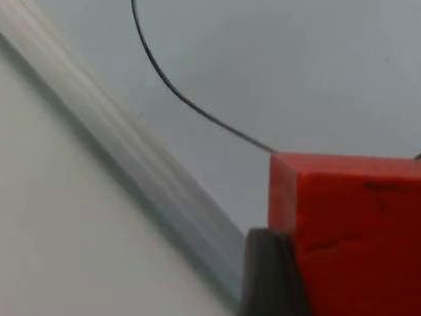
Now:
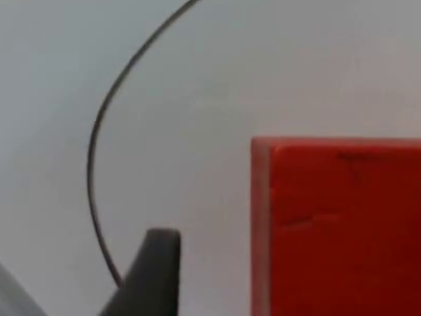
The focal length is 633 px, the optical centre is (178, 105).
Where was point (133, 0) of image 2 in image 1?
out of view
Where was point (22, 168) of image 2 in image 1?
[91, 0]
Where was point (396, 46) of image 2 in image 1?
out of view
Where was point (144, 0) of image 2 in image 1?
out of view
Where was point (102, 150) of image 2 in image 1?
out of view
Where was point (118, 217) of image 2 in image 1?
[153, 28]
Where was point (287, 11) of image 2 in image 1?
out of view
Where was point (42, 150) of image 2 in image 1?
out of view
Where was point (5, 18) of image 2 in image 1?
out of view
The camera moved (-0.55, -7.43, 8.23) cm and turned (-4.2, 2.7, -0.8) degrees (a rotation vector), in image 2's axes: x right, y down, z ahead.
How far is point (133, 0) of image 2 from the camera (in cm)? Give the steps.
Match in image 1: out of view, so can't triangulate
Depth by eye ≈ 15.9 cm
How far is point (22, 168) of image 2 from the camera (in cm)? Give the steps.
Match in image 1: (91, 0)
Lens distortion: small
With the camera's turn undone = (91, 0) rotated by (4.2, -2.7, 0.8) degrees = (61, -51)
Shift in y = -51 − 168 = -219 px
Pixels from centre = -51 − 105 = -156 px
Depth = (focal length × move down − pixels from centre × move ahead) / shift = (633 × (-7.43) − (-156) × 8.23) / (-219) = (-4703.19 − (-1283.88)) / (-219) = -3419.31 / (-219) = 15.6 cm
